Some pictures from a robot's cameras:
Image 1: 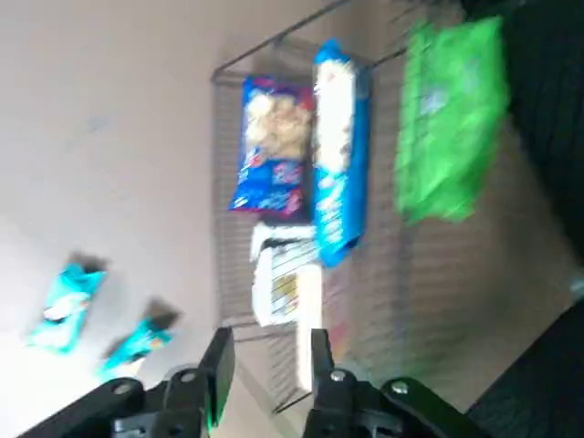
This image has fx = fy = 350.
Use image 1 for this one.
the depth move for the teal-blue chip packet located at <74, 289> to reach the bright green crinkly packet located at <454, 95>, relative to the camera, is closer
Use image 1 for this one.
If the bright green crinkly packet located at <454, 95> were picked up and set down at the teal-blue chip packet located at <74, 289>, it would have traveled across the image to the left.
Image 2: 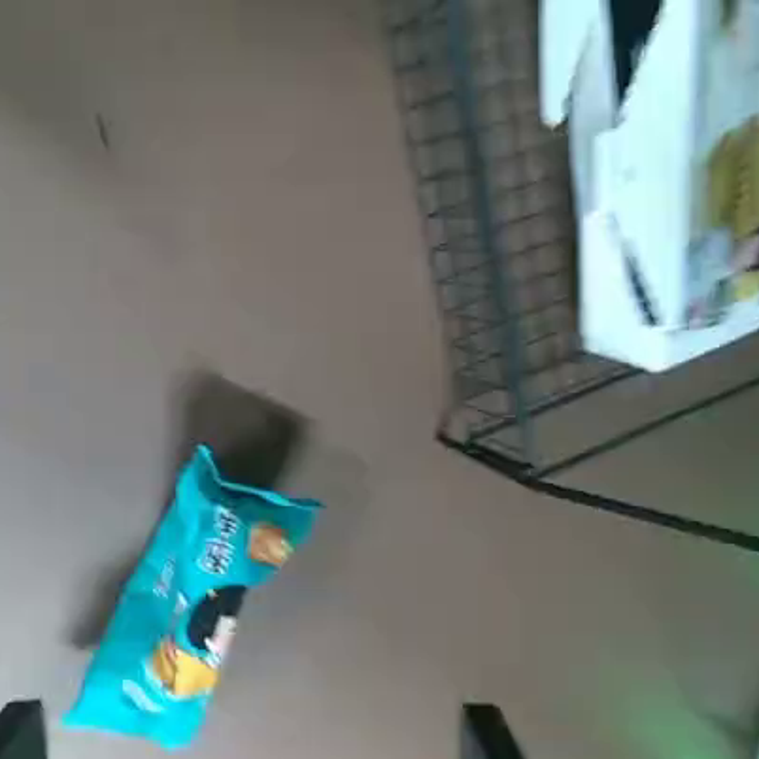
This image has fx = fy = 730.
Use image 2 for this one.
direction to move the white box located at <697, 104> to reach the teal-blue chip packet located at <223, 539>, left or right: left
